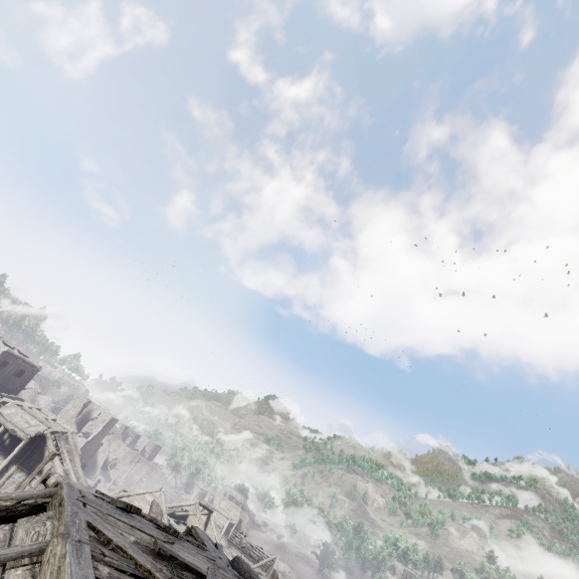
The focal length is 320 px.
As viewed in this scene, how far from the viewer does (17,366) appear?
3784cm

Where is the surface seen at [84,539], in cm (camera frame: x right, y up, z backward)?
(-332, -404, -525)

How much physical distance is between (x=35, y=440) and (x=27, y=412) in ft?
14.1

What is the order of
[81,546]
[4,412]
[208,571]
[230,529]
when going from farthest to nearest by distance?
[230,529] → [4,412] → [208,571] → [81,546]

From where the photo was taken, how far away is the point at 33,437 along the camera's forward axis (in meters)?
28.5

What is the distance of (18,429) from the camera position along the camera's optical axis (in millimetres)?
28524

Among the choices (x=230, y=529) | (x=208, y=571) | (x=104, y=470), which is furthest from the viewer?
(x=104, y=470)

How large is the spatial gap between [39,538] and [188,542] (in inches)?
181

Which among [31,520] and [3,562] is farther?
[31,520]

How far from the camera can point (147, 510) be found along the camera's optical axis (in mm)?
32641

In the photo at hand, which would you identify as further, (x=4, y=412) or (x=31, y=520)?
(x=4, y=412)

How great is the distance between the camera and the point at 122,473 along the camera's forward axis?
7833 cm

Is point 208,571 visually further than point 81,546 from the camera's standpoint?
Yes

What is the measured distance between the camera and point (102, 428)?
49.7 m

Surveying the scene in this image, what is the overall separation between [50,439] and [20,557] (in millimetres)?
33350

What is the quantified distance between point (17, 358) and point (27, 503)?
40.8 metres

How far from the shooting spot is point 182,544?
8280mm

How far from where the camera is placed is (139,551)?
5949mm

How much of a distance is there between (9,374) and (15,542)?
142ft

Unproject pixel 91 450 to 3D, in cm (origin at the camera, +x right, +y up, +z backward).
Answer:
(-3080, -2491, -5023)

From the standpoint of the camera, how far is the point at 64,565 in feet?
14.7

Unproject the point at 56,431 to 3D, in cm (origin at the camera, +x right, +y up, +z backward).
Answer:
(-2300, -1396, -3191)

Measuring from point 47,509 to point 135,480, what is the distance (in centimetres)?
8898
